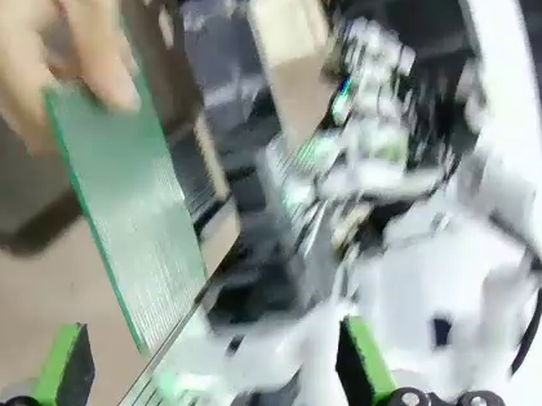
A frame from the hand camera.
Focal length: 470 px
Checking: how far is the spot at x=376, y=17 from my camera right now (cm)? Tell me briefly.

526.5 cm, roughly.

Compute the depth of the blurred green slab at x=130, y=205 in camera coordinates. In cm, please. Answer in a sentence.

It's roughly 22.3 cm from the lens.

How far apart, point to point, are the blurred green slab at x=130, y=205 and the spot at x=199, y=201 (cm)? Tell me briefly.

Straight line: 69.7 cm.

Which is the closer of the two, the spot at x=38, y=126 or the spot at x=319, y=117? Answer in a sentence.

The spot at x=38, y=126 sits closer.

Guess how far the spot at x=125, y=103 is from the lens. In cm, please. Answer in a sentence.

The spot at x=125, y=103 sits about 20.7 cm away.

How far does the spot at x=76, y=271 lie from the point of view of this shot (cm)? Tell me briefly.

Somewhere near 59.2 cm.

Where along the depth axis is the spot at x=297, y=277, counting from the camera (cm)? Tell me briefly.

Depth: 203.0 cm.

